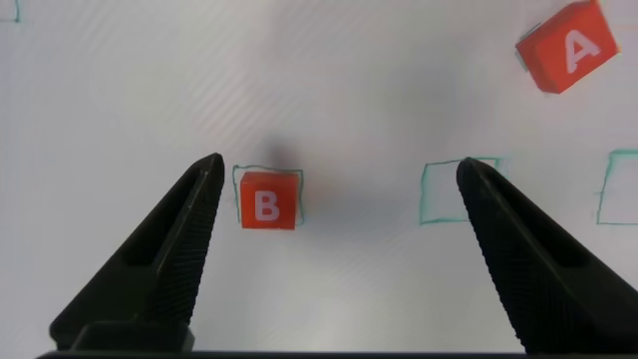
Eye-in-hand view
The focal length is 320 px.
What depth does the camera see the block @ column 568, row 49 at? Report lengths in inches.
5.8 in

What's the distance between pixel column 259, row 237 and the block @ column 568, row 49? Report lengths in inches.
7.4 in

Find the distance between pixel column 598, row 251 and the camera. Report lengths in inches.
8.2 in

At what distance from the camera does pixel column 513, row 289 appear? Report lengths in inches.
3.5 in

